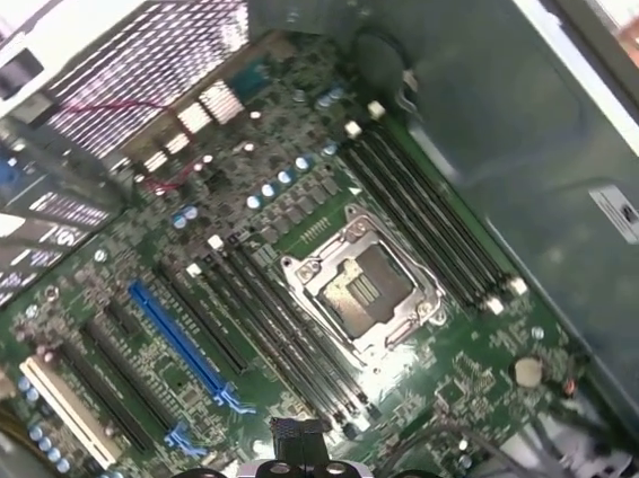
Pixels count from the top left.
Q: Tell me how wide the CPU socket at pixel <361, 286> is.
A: The CPU socket at pixel <361, 286>: about 8.3 cm.
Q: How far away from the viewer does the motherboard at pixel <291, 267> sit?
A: Somewhere near 29.9 cm.
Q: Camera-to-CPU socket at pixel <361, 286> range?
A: Close to 30.1 cm.
